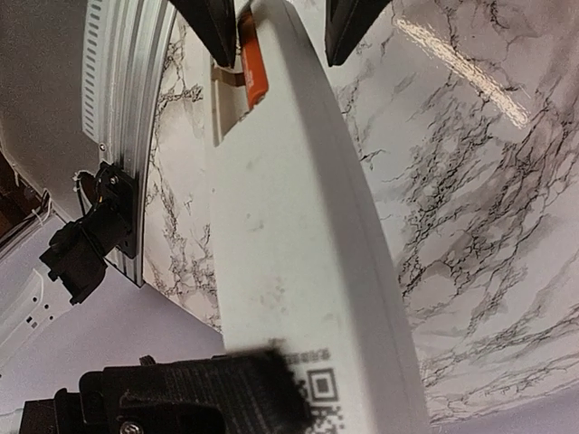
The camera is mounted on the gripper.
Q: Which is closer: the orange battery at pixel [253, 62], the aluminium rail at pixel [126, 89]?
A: the orange battery
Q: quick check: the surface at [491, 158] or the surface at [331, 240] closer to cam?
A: the surface at [331, 240]
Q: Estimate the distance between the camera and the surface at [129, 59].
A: 25.3 cm
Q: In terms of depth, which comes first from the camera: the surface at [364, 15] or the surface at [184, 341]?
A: the surface at [364, 15]
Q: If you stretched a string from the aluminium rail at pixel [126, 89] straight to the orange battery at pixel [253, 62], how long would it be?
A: 27.6 cm
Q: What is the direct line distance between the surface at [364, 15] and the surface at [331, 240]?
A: 5.7 cm
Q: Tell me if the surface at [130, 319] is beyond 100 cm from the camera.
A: no
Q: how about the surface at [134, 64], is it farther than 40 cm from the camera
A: no
